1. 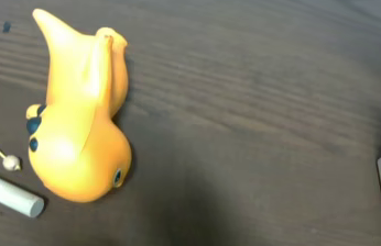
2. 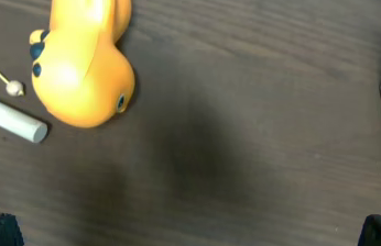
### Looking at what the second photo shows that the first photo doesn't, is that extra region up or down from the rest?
Down

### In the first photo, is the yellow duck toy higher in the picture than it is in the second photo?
No

